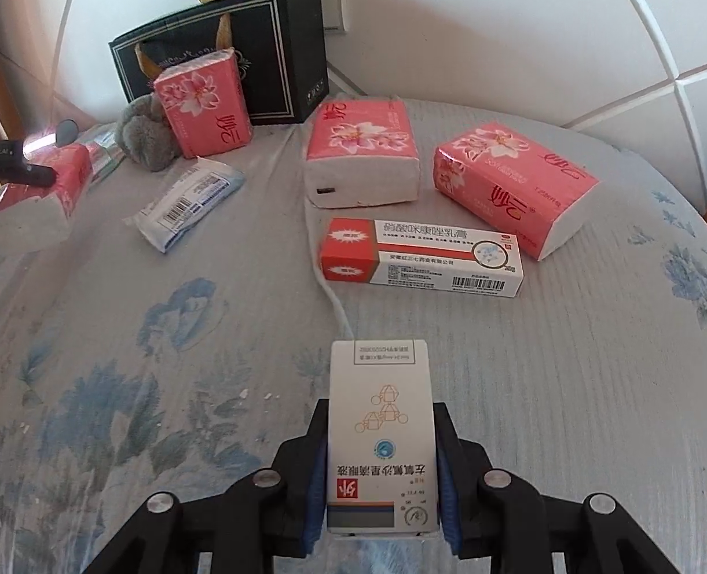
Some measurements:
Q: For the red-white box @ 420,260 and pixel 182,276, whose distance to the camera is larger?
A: Pixel 182,276
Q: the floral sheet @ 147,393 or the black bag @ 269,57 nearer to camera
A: The floral sheet
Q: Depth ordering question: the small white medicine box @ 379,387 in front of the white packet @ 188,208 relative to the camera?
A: Yes
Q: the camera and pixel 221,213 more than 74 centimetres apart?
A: No
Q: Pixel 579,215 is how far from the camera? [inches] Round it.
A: Around 9 inches
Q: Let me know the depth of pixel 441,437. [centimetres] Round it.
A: Around 9 centimetres
